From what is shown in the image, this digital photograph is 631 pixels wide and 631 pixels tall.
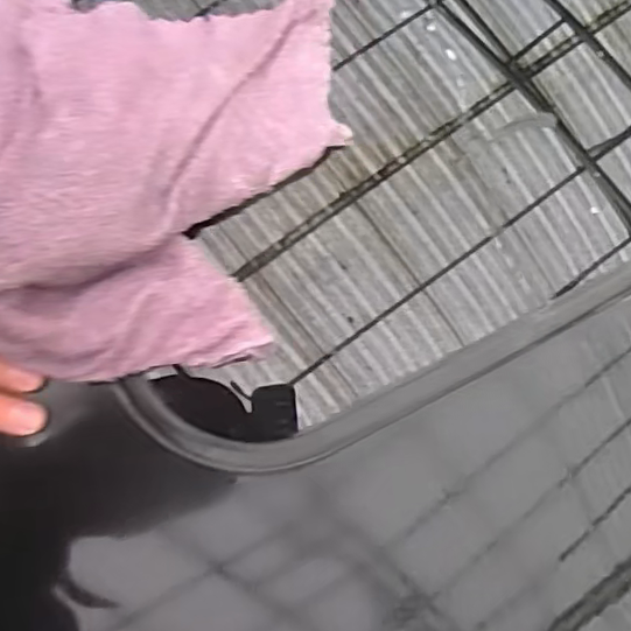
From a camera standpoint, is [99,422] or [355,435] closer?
[355,435]

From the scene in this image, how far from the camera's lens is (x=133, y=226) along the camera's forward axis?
0.333 metres

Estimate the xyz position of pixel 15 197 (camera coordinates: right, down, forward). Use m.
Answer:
(-0.135, -0.054, 0.320)

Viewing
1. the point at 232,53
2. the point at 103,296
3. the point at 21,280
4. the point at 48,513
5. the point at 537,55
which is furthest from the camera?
the point at 537,55

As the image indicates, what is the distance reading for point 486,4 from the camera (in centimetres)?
140.1

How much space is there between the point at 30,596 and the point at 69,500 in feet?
0.229

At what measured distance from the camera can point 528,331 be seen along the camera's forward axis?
1.238 feet

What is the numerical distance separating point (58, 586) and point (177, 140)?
1.217 ft

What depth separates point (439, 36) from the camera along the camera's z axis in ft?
4.653

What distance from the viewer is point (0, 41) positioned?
1.301 ft

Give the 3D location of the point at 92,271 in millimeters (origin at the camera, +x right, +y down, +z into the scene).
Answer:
(-109, -23, 351)

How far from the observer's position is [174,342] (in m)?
0.352

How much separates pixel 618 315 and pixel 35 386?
0.301 meters

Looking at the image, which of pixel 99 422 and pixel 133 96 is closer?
pixel 133 96

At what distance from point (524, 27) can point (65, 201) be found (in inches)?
50.81

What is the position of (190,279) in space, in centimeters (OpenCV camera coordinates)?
(-6.1, -1.9, 35.2)

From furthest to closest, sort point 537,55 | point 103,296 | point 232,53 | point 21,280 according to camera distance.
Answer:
point 537,55 > point 232,53 > point 103,296 > point 21,280

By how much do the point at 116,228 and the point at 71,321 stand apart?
0.048 metres

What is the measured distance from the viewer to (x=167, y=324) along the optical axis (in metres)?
0.349

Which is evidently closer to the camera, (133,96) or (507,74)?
(133,96)

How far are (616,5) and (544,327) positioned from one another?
1287mm

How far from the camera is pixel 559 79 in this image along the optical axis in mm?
1411

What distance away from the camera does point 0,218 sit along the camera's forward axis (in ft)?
1.039
